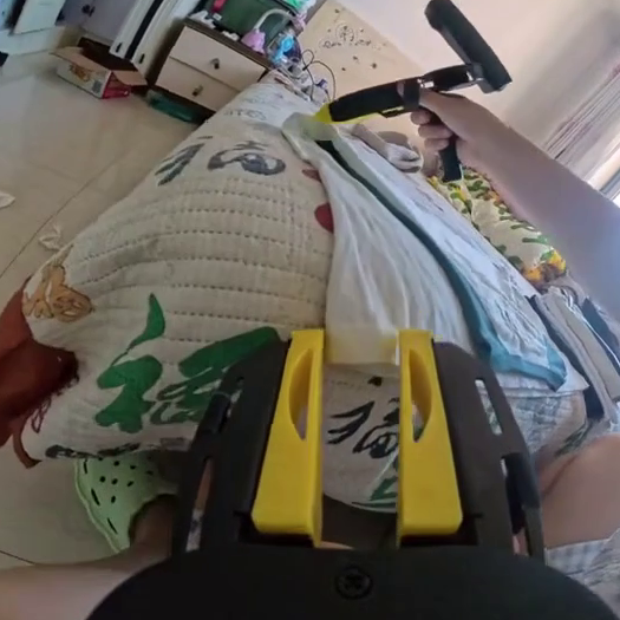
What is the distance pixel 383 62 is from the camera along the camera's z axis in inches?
71.69

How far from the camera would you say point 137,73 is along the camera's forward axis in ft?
4.198

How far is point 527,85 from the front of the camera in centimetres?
188.7

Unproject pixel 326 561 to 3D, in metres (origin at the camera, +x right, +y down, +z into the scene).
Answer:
(0.001, 0.043, 0.047)

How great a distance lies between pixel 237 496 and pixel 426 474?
43 mm

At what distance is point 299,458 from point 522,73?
3037 millimetres

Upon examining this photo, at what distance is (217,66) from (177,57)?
0.218 m

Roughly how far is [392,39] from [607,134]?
5.360 ft

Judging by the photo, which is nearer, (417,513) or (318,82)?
(417,513)

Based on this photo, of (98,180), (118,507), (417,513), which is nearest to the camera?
(417,513)

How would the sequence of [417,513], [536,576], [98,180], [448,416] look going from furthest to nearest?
[98,180]
[448,416]
[417,513]
[536,576]

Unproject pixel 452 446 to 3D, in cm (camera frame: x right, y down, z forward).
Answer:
(3.4, 3.4, 7.1)

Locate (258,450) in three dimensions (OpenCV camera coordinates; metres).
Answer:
(-0.013, 0.034, 0.076)

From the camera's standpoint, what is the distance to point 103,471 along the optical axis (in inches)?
14.31

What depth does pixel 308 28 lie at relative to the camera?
1637mm

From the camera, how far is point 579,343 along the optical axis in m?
0.509

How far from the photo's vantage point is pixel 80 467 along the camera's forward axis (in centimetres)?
35.9

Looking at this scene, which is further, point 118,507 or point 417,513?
point 118,507

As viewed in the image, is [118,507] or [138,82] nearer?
[118,507]

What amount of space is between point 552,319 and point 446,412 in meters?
0.666

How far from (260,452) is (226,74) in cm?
186.2

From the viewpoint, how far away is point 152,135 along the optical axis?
124.1 cm

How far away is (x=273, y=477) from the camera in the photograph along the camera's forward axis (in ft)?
0.230
